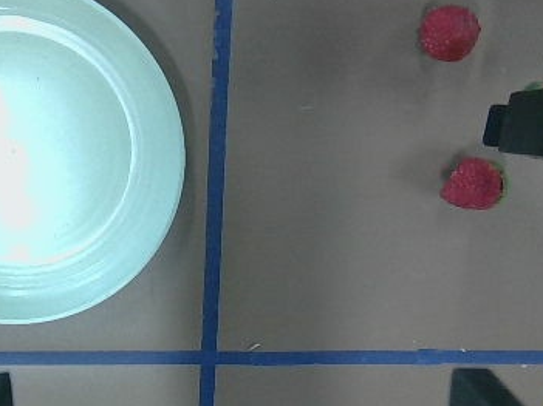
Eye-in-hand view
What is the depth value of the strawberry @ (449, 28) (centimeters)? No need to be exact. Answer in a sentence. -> From where the picture was taken, the strawberry @ (449, 28) is about 38 centimeters away.
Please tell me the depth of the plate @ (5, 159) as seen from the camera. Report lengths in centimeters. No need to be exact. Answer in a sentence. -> Seen from the camera, the plate @ (5, 159) lies at a depth of 41 centimeters.
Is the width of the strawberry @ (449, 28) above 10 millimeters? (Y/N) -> Y.
